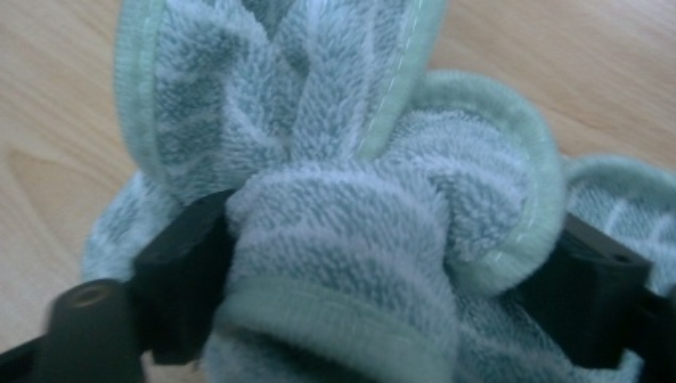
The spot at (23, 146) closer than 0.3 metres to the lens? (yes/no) Yes.
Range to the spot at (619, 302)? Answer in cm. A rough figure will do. About 6 centimetres.
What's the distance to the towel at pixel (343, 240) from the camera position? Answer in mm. About 63 millimetres.
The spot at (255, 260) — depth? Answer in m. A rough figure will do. About 0.07 metres.
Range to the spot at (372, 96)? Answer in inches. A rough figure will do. About 3 inches.
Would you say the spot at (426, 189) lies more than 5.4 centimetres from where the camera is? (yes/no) Yes.
